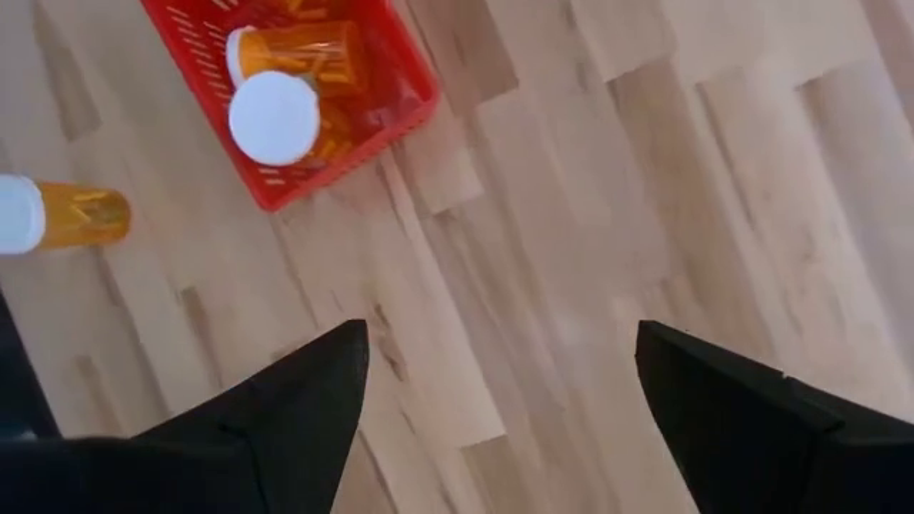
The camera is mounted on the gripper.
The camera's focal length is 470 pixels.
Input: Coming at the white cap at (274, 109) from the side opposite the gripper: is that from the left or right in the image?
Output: Left.
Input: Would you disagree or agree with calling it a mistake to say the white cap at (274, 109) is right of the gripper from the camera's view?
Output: Agree.
